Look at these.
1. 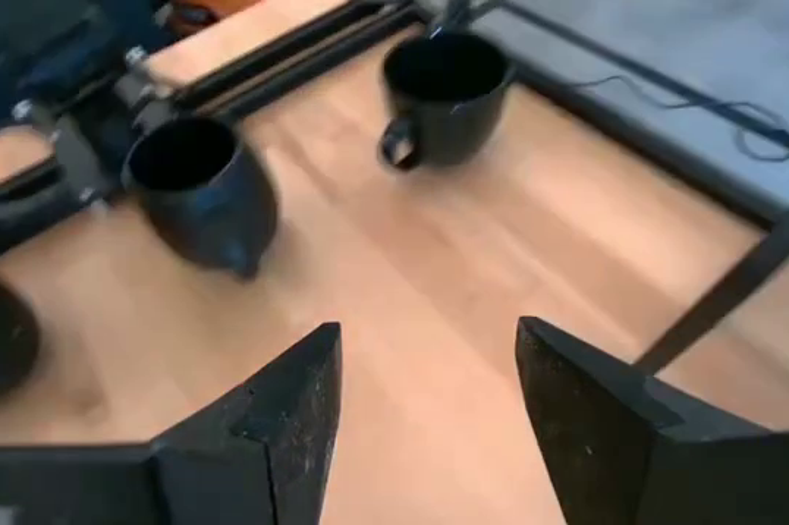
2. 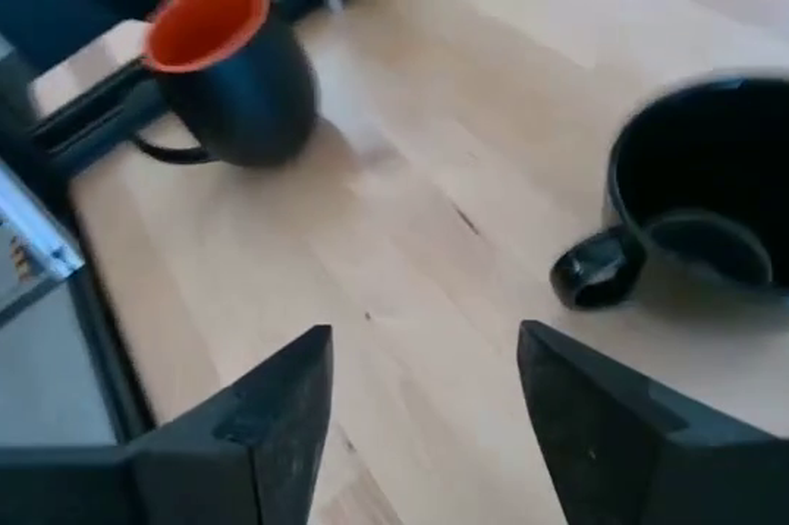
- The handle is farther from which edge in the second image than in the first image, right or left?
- Left
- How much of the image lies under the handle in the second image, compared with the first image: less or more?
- Less
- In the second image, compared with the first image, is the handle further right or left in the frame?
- Right
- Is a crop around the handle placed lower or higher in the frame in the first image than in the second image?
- Higher
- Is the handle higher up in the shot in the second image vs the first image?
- No
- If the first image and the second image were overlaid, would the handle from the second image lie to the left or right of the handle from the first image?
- Right
